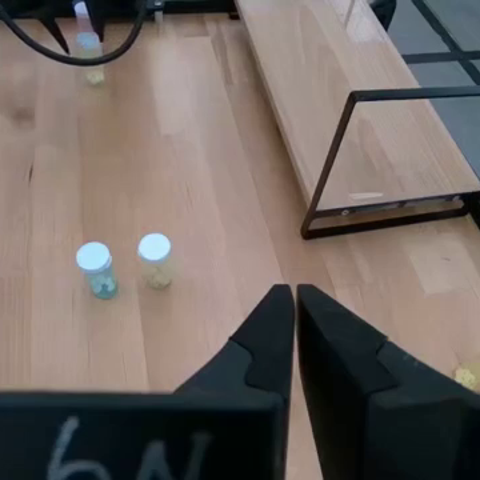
- does the white cap located at (92, 254) fall within 20 inches of gripper tips
- yes
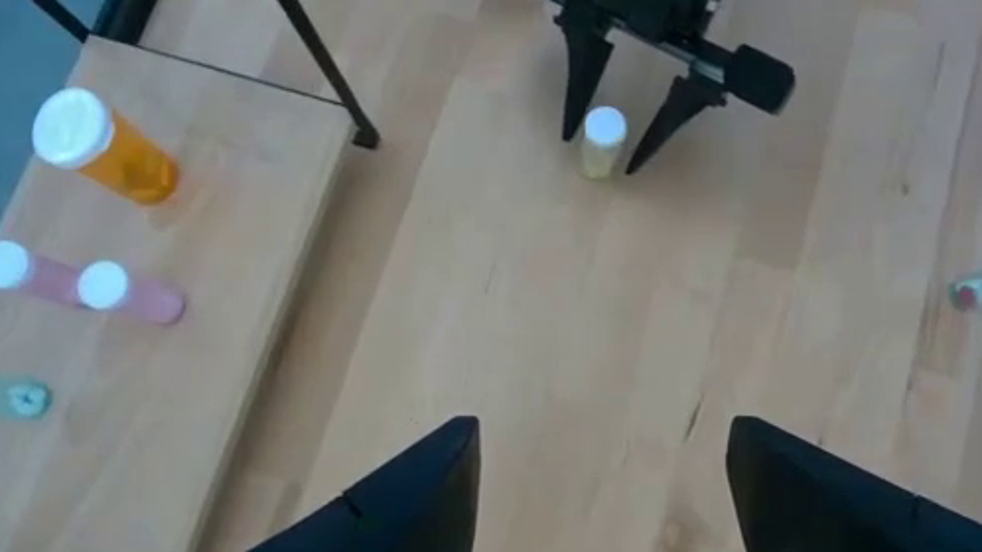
- does the orange bottle located at (89, 140) fall within 30 inches of gripper tips
- yes
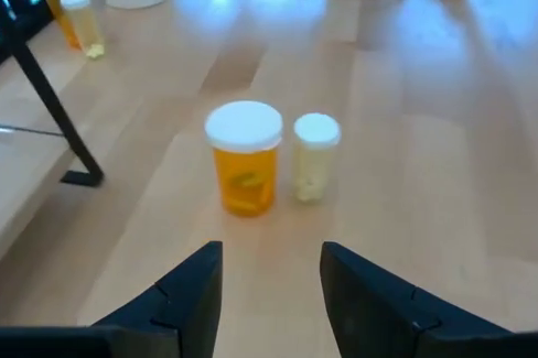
- does the smaller bottle located at (318, 131) fall within 2 inches of gripper tips
- no
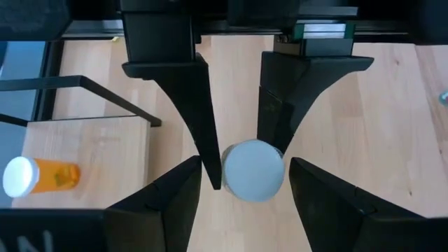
- does the orange bottle fall within 5 inches of gripper tips
- no
